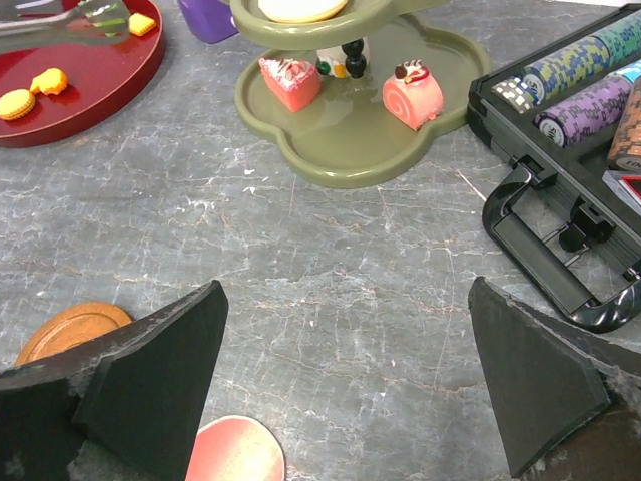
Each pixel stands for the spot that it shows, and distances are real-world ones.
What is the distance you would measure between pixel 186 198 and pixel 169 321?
0.363 meters

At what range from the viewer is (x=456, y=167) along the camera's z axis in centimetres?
40.3

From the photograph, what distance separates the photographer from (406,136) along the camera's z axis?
42.7 centimetres

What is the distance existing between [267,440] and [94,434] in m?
0.261

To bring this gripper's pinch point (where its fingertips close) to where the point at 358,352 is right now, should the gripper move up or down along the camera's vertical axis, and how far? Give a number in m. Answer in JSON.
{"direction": "down", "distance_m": 0.069}

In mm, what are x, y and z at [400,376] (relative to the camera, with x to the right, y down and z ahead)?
(59, 100, 316)

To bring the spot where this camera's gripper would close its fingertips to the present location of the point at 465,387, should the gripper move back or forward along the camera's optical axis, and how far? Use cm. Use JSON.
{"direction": "forward", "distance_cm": 15.3}

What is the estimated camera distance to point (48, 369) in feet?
0.263

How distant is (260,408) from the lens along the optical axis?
326mm

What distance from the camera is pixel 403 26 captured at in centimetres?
51.8

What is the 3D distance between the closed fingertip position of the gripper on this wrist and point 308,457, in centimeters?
20.3

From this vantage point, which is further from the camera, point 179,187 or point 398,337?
point 179,187

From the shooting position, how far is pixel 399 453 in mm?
290

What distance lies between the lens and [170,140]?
0.503m

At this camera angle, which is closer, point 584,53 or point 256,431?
point 256,431

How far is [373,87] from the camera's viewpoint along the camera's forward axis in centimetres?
47.3

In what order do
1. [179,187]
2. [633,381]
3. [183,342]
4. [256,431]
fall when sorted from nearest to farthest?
[633,381], [183,342], [256,431], [179,187]

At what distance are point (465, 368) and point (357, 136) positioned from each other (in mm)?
249

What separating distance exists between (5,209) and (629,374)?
586 millimetres

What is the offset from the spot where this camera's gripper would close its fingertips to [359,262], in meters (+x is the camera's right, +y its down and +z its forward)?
(0.025, 0.001, 0.224)

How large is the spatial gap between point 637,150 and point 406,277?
0.193 metres

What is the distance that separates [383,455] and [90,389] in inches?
10.27

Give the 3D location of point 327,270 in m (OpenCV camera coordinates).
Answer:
(0.006, 0.025, 0.374)

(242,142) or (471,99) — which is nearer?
(471,99)

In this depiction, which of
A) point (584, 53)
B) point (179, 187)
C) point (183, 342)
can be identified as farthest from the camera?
point (179, 187)

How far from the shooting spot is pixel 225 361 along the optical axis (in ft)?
1.152

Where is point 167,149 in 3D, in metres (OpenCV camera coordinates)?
(-0.169, -0.101, 0.496)
